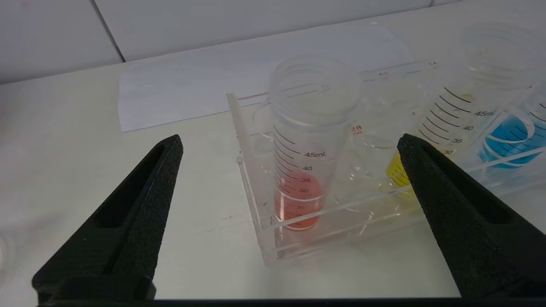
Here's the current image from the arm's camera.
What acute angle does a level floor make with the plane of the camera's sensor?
36 deg
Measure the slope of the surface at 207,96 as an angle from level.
1 deg
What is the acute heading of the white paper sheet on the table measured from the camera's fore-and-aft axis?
74 deg
